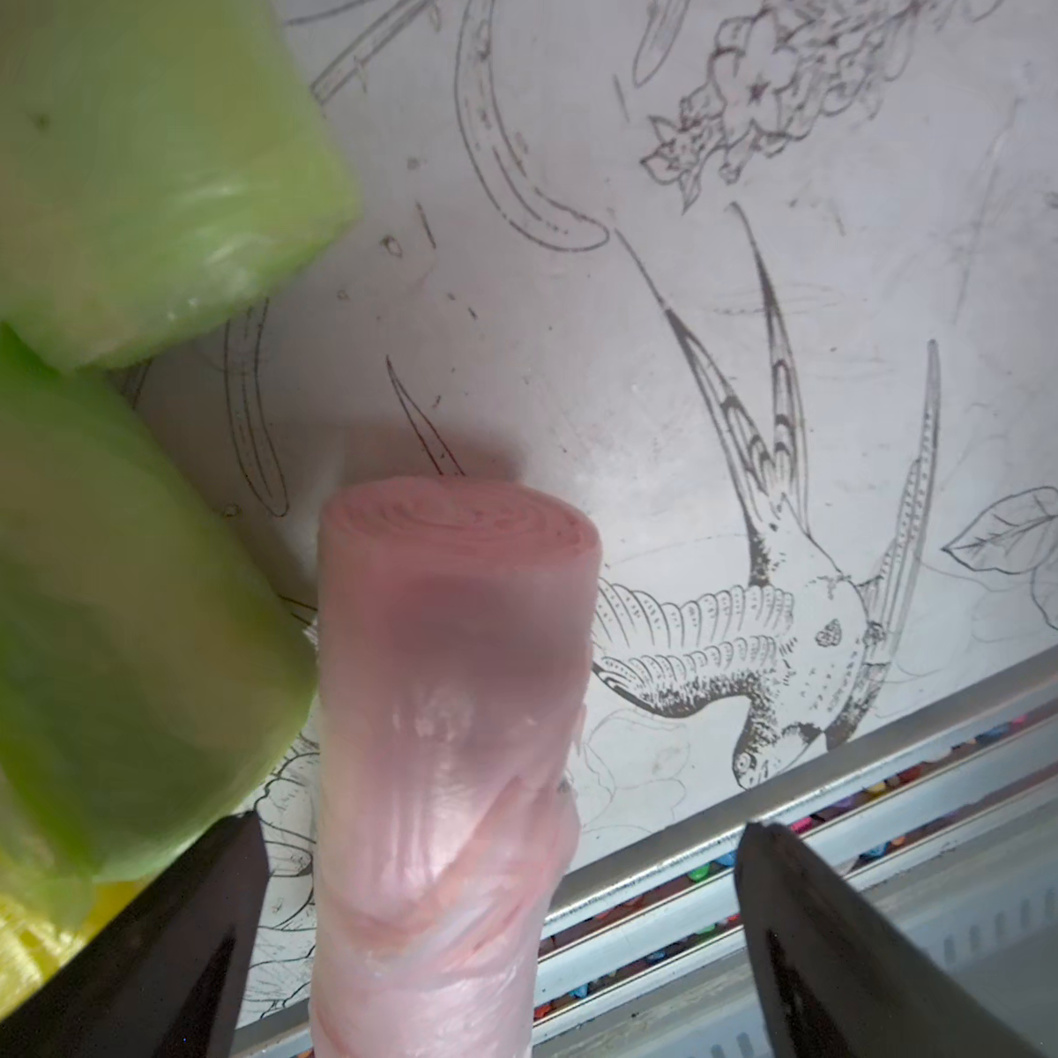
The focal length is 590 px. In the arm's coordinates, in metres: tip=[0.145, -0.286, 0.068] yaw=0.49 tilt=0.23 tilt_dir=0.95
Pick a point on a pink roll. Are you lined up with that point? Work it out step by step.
Pink roll: at (459, 567)
Spot straight below the gripper: (494, 798)
Gap right in the picture ≈ -0.004 m
Gap up in the picture ≈ 0.041 m
Picture right, in the arm's axes = (cos(yaw), sin(yaw)) = (cos(0.49), sin(0.49)) = (0.882, 0.471)
Picture up, in the arm's axes = (-sin(yaw), cos(yaw)) = (-0.471, 0.882)
Move = gap right * picture right + gap up * picture up = -0.004 * (0.882, 0.471) + 0.041 * (-0.471, 0.882) = (-0.023, 0.034) m
Target = tip + move = (0.145, -0.286) + (-0.023, 0.034) = (0.122, -0.252) m
Distance to move = sqrt((-0.023)^2 + 0.034^2) = 0.041 m
Lined up (within 0.02 m)? 0.041 >= 0.02, so no
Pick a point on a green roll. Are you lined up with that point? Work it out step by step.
Green roll: at (113, 152)
Spot straight below the gripper: (494, 798)
Gap right in the picture ≈ -0.043 m
Gap up in the picture ≈ 0.094 m
Picture right, in the arm's axes = (cos(yaw), sin(yaw)) = (cos(0.49), sin(0.49)) = (0.882, 0.471)
Picture up, in the arm's axes = (-sin(yaw), cos(yaw)) = (-0.471, 0.882)
Move = gap right * picture right + gap up * picture up = -0.043 * (0.882, 0.471) + 0.094 * (-0.471, 0.882) = (-0.082, 0.063) m
Target = tip + move = (0.145, -0.286) + (-0.082, 0.063) = (0.063, -0.223) m
Distance to move = sqrt((-0.082)^2 + 0.063^2) = 0.103 m
Lined up (within 0.02 m)? 0.103 >= 0.02, so no
